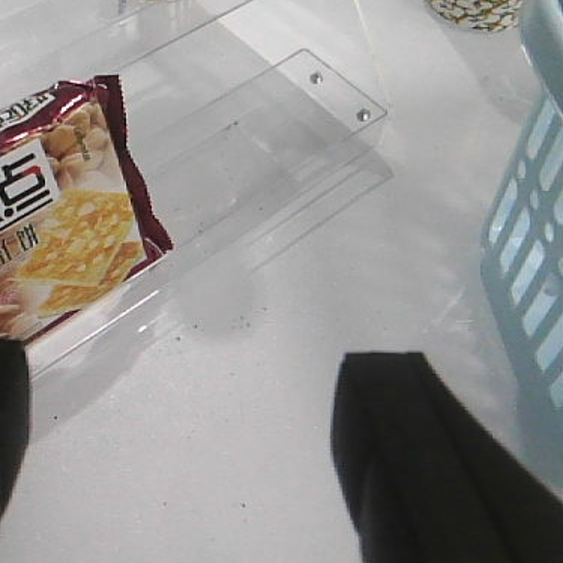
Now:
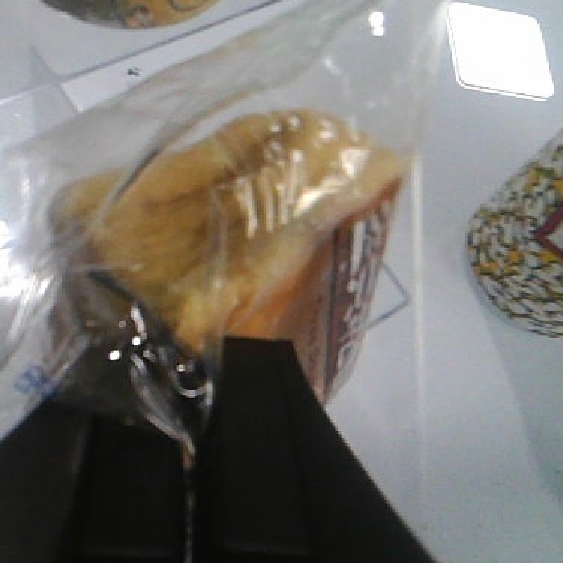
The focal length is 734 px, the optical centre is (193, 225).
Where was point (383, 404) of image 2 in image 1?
[368, 78]
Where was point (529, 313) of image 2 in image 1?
[465, 11]
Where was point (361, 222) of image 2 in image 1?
out of view
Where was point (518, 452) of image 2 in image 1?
[469, 92]
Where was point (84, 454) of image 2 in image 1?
on the gripper
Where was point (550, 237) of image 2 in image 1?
out of view
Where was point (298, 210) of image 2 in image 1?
out of view
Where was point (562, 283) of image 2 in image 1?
out of view
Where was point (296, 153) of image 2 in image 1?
out of view
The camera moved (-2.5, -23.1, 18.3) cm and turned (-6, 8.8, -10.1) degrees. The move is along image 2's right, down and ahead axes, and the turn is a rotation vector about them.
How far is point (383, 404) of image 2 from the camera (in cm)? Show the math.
Same point in image 1: (368, 78)
Lens distortion: small
Without the rotation = (368, 78) rotated by (6, -8.8, 10.1) degrees = (285, 25)
Shift in y = 25 − 404 = -379 px
Pixels from centre = 25 − 225 = -200 px
Depth = (focal length × move down − pixels from centre × move ahead) / shift = (734 × (-23.1) − (-200) × 18.3) / (-379) = (-16955.4 − (-3660)) / (-379) = -13295.4 / (-379) = 35.1 cm
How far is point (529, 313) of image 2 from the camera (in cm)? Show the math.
Same point in image 1: (465, 11)
Lens distortion: small
Without the rotation = (465, 11) rotated by (6, -8.8, 10.1) degrees = (389, -21)
Shift in y = -21 − 313 = -334 px
Pixels from centre = -21 − 225 = -246 px
Depth = (focal length × move down − pixels from centre × move ahead) / shift = (734 × (-23.1) − (-246) × 18.3) / (-334) = (-16955.4 − (-4501.8)) / (-334) = -12453.6 / (-334) = 37.3 cm
